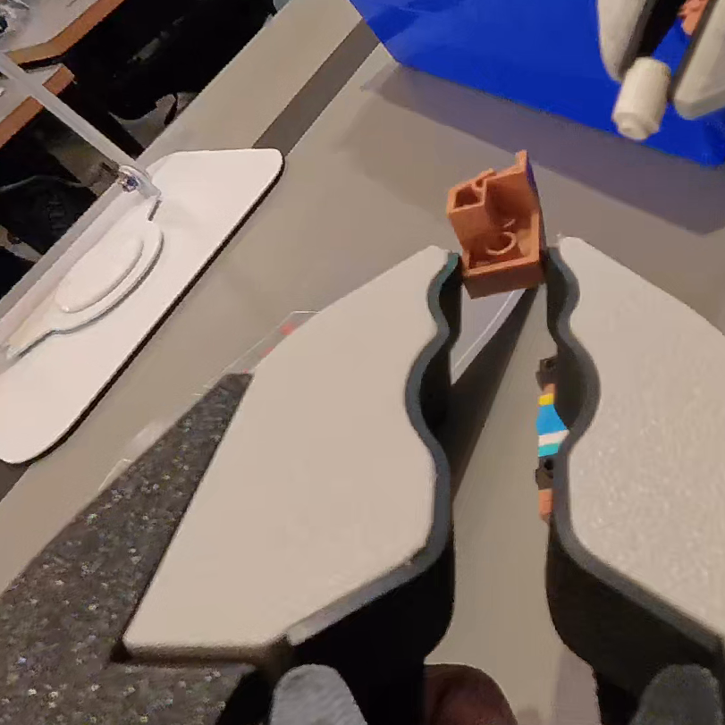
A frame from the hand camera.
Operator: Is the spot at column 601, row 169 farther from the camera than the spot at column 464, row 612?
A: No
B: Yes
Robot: B
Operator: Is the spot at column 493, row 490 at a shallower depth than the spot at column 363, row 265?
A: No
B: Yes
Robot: B
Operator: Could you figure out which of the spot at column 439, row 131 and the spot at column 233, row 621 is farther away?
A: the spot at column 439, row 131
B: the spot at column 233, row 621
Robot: A
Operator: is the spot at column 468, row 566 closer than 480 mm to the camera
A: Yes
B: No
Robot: A
